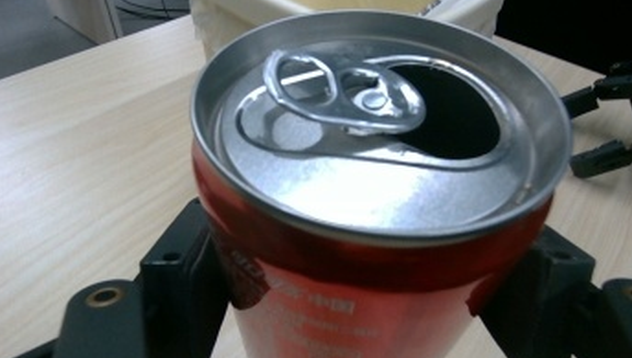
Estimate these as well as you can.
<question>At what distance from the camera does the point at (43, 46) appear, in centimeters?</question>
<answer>Around 181.4 cm.</answer>
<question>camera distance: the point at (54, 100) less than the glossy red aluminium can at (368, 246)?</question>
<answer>No.</answer>
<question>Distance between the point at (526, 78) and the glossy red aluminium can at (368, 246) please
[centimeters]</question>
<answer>Roughly 5.2 cm in a straight line.</answer>
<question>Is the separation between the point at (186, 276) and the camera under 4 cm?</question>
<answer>No.</answer>
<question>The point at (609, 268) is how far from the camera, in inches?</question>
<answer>I'd estimate 11.0 in.</answer>
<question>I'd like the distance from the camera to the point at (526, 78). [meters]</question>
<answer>It's 0.078 m away.</answer>
